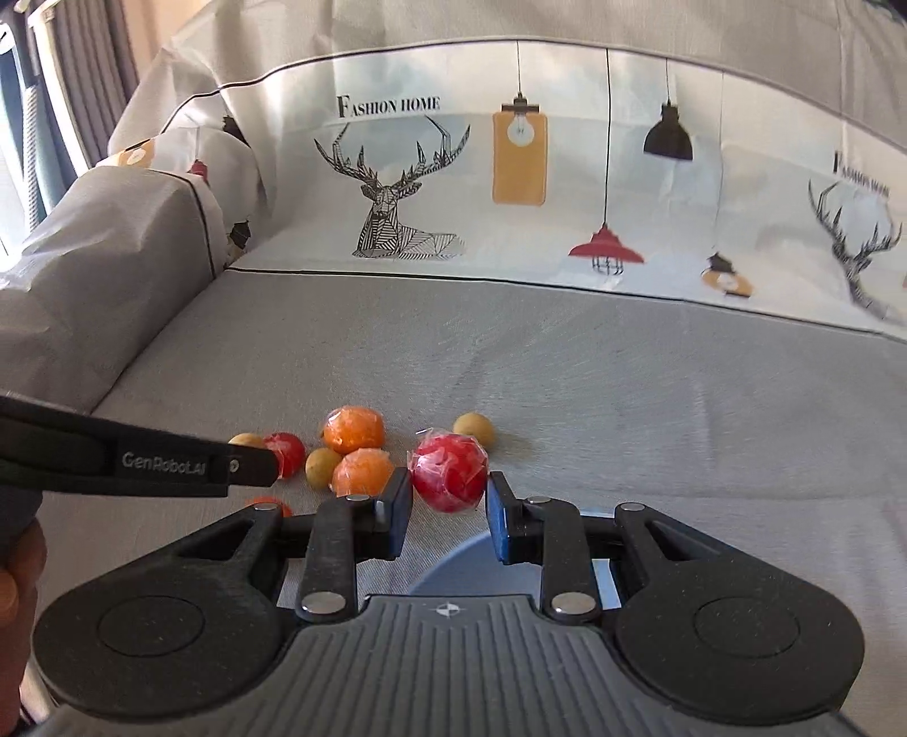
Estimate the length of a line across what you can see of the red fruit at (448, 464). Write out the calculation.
Real span ≈ 2.7 cm
Edge pixels: (448, 433), (448, 512)
Apparent span = 512 - 433 = 79 px
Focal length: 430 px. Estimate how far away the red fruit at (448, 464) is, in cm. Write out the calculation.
Depth = focal length * real span / apparent span = 430 * 2.7 / 79 = 14.7 cm
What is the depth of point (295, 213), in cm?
50.4
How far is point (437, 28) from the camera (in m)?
0.354
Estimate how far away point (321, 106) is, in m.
0.426
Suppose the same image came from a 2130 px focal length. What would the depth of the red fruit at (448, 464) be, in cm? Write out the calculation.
Depth = focal length * real span / apparent span = 2130 * 2.7 / 79 = 72.8 cm
